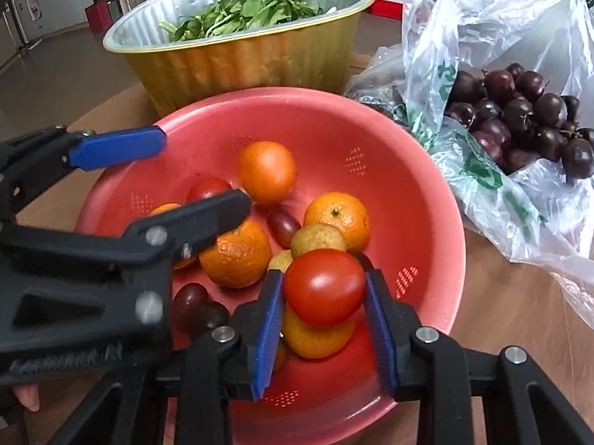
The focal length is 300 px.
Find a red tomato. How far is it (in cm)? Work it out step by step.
Position in the image: (323, 281)
Opposite edges: (284, 287), (365, 287)
Size in pixels = 365 − 284 = 81 px
True size ≈ 3.0 cm
Distance from the camera = focal length × true size ÷ size in pixels = 300 × 3.0 ÷ 81 = 11.1 cm
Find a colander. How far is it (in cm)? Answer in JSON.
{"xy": [342, 144], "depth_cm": 18.0}
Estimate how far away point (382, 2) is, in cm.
147.6
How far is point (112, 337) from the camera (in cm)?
5.5
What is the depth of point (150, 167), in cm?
16.1
